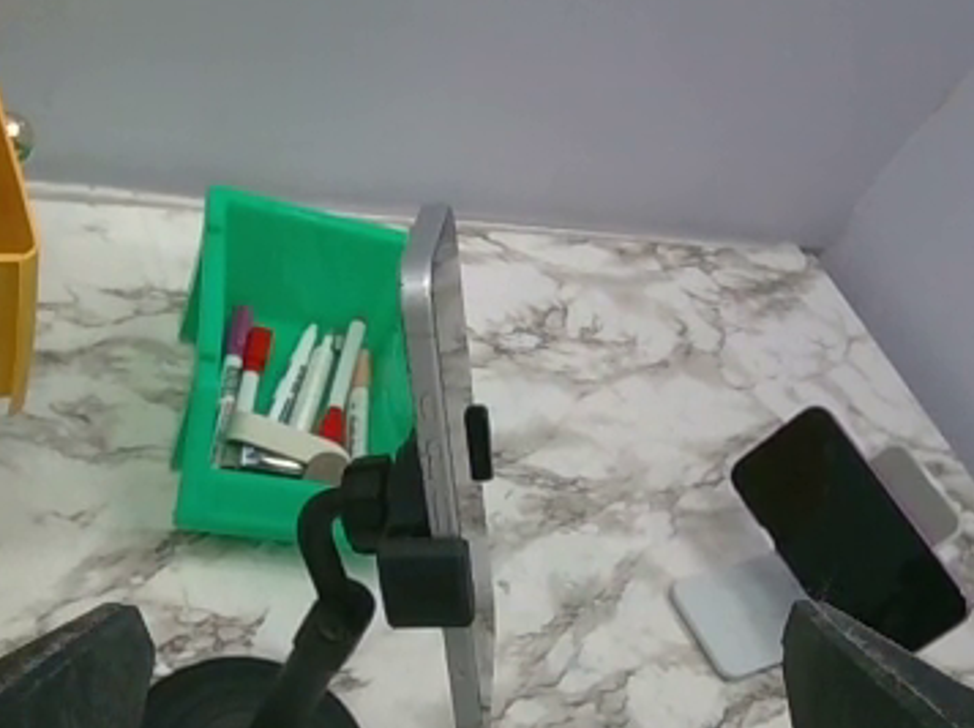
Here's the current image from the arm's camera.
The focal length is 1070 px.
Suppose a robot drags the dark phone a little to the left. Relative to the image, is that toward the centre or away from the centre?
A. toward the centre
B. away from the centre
A. toward the centre
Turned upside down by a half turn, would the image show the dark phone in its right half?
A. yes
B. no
B. no
